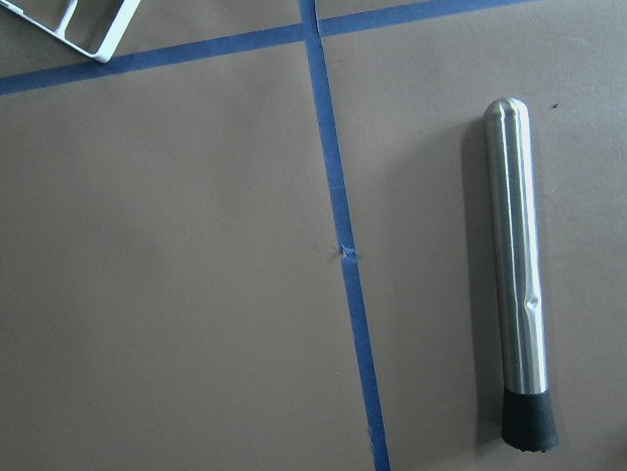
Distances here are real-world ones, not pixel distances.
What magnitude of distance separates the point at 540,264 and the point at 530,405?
0.09 meters

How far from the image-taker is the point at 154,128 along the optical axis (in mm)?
281

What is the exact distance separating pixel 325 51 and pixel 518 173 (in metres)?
0.13

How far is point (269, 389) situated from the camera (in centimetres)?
30.0

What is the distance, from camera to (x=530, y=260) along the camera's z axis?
0.895 ft

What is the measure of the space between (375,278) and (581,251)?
12.9cm

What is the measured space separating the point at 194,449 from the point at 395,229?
7.56 inches

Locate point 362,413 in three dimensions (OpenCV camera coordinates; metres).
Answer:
(0.032, 0.115, 0.303)

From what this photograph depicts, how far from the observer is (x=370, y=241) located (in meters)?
0.29

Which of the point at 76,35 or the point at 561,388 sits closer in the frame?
the point at 76,35

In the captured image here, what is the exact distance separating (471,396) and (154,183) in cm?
24.0

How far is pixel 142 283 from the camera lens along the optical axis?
0.957 ft

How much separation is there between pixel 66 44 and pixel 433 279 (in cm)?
26.0

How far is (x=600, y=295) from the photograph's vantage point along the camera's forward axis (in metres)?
0.29

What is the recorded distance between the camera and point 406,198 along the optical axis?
0.941 feet

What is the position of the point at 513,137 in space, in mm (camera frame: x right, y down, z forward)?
(113, -55, 267)

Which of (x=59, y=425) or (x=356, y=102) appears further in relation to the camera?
(x=59, y=425)

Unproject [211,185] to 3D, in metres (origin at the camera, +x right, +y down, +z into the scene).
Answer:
(-0.062, -0.030, 0.285)

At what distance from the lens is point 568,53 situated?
0.28 metres

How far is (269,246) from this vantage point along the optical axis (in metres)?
0.29
